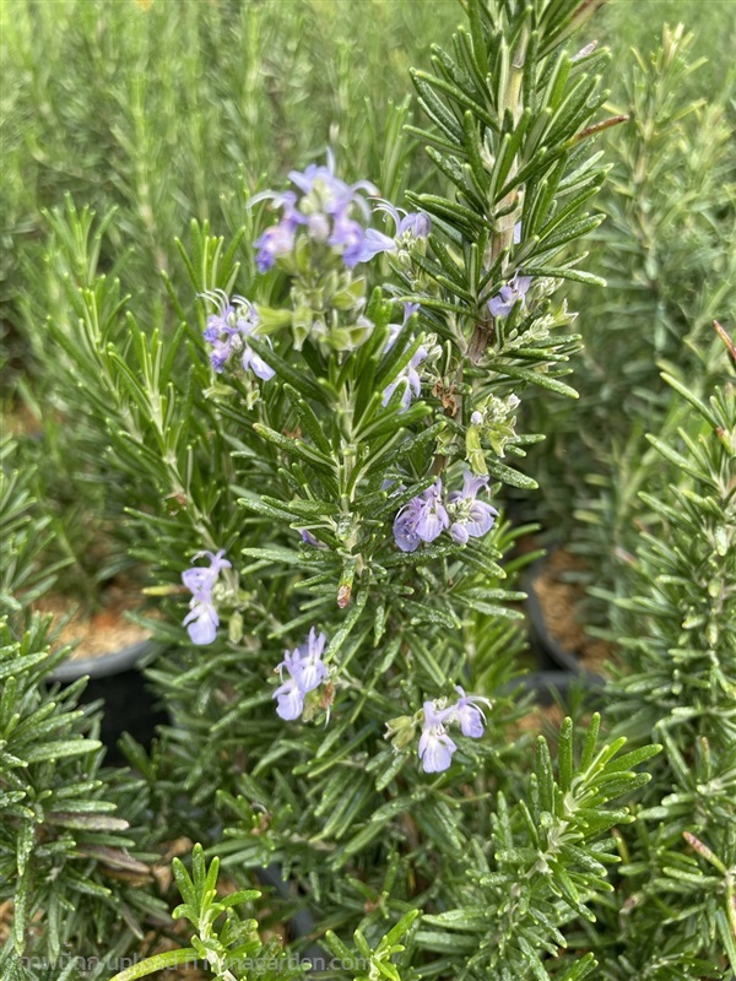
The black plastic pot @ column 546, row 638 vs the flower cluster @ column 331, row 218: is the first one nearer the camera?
Nope
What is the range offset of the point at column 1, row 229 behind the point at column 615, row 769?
0.288m
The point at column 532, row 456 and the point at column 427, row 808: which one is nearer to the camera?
The point at column 427, row 808
